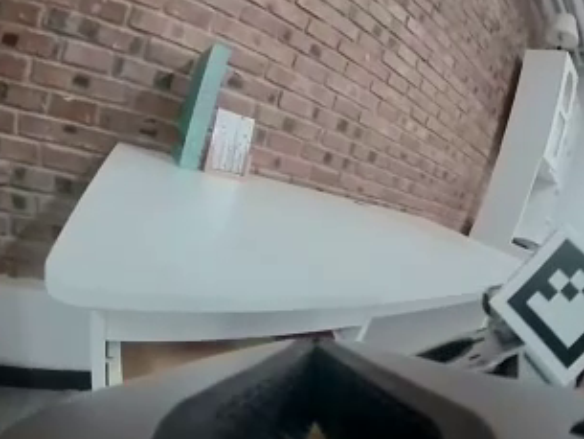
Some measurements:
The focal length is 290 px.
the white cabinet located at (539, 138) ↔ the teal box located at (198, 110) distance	1656 mm
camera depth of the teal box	519 mm
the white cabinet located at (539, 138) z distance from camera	1292 mm
